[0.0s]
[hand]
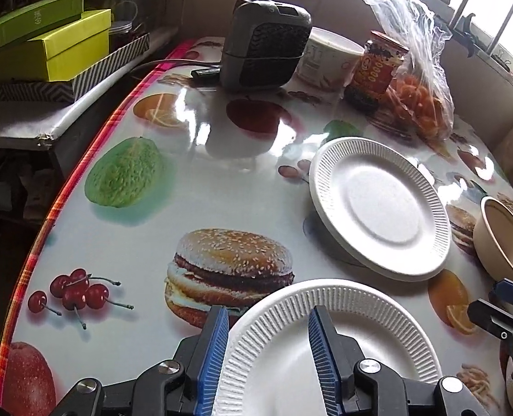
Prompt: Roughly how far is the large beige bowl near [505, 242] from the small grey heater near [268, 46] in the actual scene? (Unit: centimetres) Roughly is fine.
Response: 42 cm

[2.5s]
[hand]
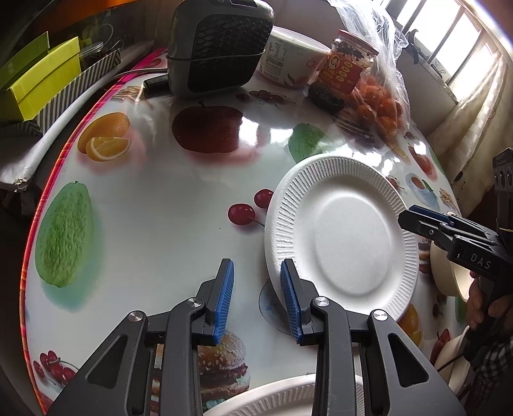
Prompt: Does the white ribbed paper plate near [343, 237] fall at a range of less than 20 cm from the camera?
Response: yes

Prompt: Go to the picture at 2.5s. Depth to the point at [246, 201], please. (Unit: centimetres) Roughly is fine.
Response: 16 cm

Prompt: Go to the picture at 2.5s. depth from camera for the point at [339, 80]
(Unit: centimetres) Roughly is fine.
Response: 21 cm

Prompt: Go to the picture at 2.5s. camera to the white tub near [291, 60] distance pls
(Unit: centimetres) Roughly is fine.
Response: 22 cm

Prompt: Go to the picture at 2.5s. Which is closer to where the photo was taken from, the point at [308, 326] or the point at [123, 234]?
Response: the point at [308, 326]

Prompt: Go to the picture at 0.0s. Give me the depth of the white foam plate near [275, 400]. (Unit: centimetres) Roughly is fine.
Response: 14 cm

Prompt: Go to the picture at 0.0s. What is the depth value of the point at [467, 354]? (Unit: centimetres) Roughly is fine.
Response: 18 cm

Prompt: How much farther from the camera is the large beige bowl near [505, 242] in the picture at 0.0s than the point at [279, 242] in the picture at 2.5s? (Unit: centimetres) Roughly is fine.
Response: 15 cm

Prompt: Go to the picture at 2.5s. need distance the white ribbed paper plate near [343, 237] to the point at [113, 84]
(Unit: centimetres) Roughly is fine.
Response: 37 cm

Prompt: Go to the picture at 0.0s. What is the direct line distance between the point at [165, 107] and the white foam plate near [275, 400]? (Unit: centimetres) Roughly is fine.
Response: 32 cm

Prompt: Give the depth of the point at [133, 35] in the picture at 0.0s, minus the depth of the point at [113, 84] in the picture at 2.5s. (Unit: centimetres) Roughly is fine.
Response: 23 cm

